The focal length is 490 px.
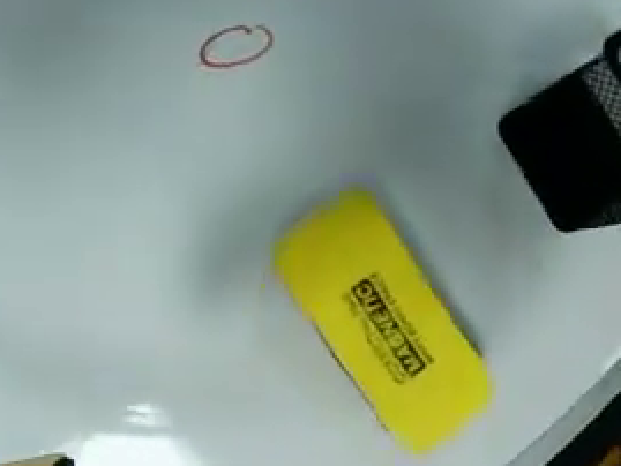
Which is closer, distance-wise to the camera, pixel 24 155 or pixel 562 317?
pixel 24 155

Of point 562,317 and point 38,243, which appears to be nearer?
point 38,243

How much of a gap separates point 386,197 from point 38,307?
173 millimetres

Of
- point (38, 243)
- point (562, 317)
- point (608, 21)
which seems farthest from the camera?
point (608, 21)

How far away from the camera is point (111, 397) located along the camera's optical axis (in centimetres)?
20.1

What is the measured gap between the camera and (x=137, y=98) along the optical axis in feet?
0.716

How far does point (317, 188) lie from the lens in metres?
0.223

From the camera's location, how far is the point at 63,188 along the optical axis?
0.209 m

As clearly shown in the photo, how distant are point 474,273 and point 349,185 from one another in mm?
74

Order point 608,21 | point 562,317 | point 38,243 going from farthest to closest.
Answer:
1. point 608,21
2. point 562,317
3. point 38,243

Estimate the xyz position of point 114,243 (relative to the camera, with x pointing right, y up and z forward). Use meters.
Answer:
(-0.090, -0.004, 0.209)

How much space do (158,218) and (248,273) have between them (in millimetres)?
48

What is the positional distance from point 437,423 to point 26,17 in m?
0.292

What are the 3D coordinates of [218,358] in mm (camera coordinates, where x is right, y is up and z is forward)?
(-42, -55, 209)

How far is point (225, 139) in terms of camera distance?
0.221 meters

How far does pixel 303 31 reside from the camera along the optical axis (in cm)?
23.2

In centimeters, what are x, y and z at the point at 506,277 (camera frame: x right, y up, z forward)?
(9.8, -2.2, 22.9)

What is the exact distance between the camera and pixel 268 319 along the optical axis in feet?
0.701

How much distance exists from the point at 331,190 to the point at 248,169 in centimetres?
3.9

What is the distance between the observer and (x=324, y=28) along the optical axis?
0.233 metres

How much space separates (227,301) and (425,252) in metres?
0.095

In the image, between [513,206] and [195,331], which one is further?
[513,206]

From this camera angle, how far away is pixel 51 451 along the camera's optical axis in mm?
193
